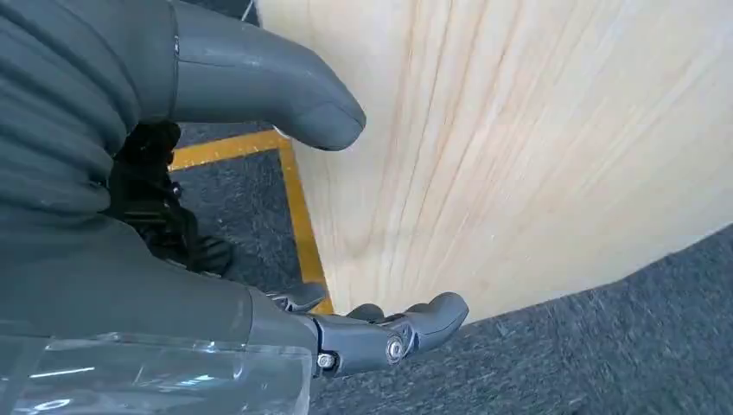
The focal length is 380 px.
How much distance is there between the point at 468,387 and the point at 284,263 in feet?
1.31

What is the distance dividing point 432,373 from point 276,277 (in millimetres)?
335

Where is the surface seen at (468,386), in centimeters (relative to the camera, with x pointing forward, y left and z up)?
(66.7, -18.3, -31.7)

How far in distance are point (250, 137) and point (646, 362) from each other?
0.90 m

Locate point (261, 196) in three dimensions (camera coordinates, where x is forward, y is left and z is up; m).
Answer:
(0.753, 0.213, 0.027)

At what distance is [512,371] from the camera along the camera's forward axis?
2.249ft

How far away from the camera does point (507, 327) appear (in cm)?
71.8

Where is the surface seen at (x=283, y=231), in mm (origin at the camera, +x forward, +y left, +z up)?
(723, 162, -41)

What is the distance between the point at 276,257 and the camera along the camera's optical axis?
701 mm

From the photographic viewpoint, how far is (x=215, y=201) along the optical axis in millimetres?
745

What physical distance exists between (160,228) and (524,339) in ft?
2.15

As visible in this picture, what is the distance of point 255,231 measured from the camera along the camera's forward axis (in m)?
0.72

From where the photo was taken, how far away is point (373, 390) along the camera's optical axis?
662 millimetres

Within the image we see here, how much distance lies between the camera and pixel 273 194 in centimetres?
75.5

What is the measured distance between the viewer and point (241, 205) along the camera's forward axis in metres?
0.74

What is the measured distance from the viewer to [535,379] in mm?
680

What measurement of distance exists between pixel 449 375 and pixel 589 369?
0.27m

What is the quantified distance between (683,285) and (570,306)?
25.7 centimetres
